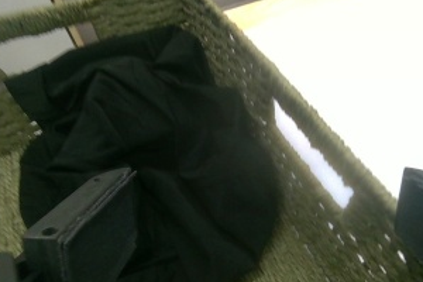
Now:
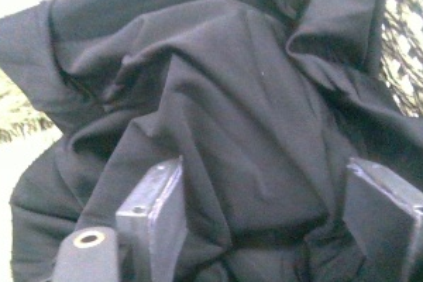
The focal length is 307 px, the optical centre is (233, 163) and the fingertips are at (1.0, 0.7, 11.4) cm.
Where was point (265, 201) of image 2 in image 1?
[144, 127]
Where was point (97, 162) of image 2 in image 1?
[64, 136]
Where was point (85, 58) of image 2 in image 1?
[60, 88]
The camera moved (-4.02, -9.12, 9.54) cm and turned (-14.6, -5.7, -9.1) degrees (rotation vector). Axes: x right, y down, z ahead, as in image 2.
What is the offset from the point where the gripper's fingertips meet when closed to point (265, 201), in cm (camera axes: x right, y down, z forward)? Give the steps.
In image 1: (144, 127)
Lens distortion: small
Without the rotation = (144, 127) rotated by (14.6, 5.7, 9.1) degrees = (185, 33)
Parallax in y = 33 - 201 = -168 px
Pixels from centre = 33 - 163 = -130 px
Depth = (focal length * move down - pixels from centre * move ahead) / parallax = (307 * (-9.12) - (-130) * 9.54) / (-168) = (-2799.84 - (-1240.2)) / (-168) = -1559.64 / (-168) = 9.3 cm
Right of the camera = (x - centre x) * depth / focal length = (265 - 233) * 9.3 / 307 = 1.0 cm
Down from the camera = (y - centre y) * depth / focal length = (201 - 163) * 9.3 / 307 = 1.2 cm
From the fingertips = (right, down, depth) - fingertips = (1.0, 1.2, 9.3) - (1.0, 0.7, 11.4) = (0.0, 0.5, -2.1) cm
Would closing now pinch that exact spot? yes
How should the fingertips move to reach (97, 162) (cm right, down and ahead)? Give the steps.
In image 1: (64, 136)
Lens distortion: small
Without the rotation = (64, 136) rotated by (14.6, 5.7, 9.1) degrees = (105, 32)
Parallax in y = 32 - 162 = -130 px
Pixels from centre = 32 - 163 = -131 px
Depth = (focal length * move down - pixels from centre * move ahead) / parallax = (307 * (-9.12) - (-131) * 9.54) / (-130) = (-2799.84 - (-1249.74)) / (-130) = -1550.1 / (-130) = 11.9 cm
Right of the camera = (x - centre x) * depth / focal length = (97 - 233) * 11.9 / 307 = -5.3 cm
Down from the camera = (y - centre y) * depth / focal length = (162 - 163) * 11.9 / 307 = 0.0 cm
From the fingertips = (right, down, depth) - fingertips = (-5.3, 0.0, 11.9) - (1.0, 0.7, 11.4) = (-6.3, -0.7, 0.5) cm
Would closing now pinch that exact spot? no
